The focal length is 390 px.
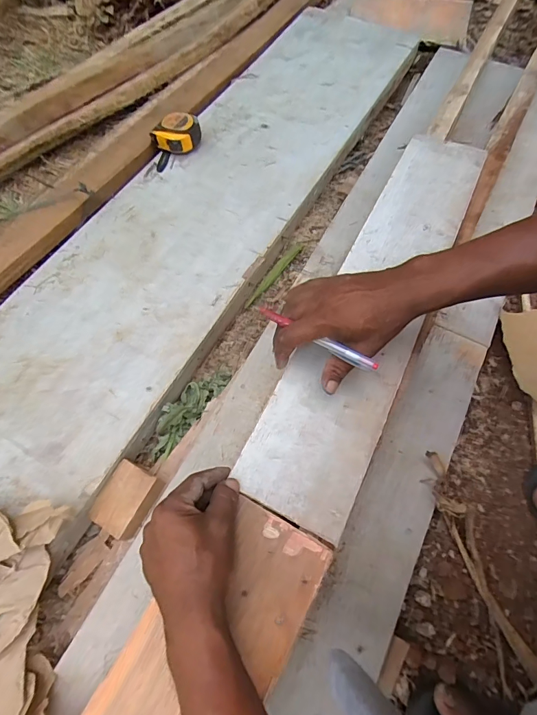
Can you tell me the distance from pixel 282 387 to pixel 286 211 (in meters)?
0.38

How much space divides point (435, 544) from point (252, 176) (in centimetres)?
65.5

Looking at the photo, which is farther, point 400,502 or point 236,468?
point 400,502

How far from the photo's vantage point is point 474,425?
22.02 inches

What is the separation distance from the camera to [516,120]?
0.68 meters

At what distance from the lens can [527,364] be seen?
59.4 cm

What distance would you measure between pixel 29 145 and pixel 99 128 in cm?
16.7

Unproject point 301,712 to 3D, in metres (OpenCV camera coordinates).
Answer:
(0.034, 0.360, 0.398)

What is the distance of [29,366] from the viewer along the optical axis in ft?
1.81

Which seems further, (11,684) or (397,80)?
(397,80)

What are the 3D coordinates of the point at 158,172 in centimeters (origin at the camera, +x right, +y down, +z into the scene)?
(-20.3, -34.3, 72.9)

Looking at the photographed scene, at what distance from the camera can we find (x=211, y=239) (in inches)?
25.79

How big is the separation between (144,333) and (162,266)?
0.420 feet

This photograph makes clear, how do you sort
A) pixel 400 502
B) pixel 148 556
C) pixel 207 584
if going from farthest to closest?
pixel 400 502 > pixel 148 556 > pixel 207 584

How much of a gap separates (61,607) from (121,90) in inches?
37.34

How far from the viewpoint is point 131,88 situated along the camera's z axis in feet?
2.77

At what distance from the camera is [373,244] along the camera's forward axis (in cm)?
52.6

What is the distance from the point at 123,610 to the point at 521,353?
2.081 ft

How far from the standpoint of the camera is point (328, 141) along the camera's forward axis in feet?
2.55

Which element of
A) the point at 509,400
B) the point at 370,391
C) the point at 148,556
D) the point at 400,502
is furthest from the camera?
the point at 509,400

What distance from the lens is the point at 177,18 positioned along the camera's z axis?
3.180ft

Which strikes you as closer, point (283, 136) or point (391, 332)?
point (391, 332)

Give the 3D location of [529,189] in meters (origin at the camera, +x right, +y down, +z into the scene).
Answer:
(0.471, -0.304, 0.708)
